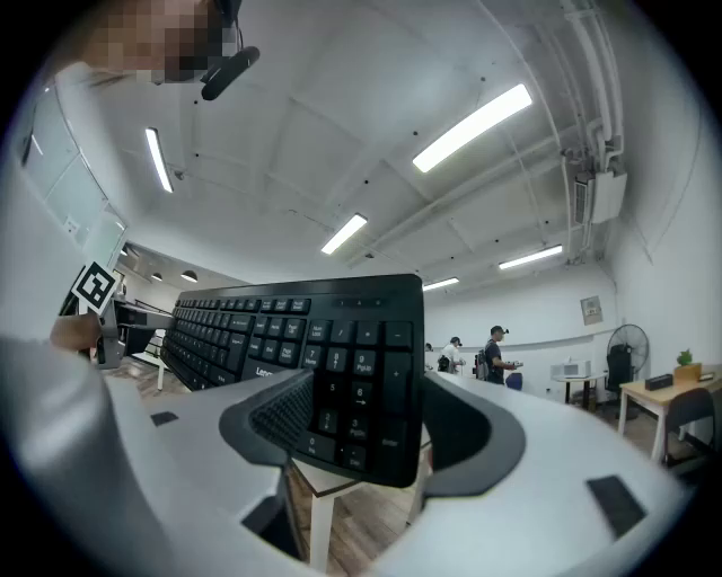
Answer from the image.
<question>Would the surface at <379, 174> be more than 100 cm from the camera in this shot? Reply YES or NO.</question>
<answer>YES</answer>
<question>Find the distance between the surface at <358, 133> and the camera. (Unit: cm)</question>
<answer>176.0 cm</answer>
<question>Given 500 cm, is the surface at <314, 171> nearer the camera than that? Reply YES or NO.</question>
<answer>YES</answer>
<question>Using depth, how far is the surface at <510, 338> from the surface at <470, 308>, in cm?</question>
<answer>129.8 cm</answer>
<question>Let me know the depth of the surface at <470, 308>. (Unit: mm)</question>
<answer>4189 mm</answer>
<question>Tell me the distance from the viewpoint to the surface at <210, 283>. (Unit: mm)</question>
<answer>5389 mm</answer>
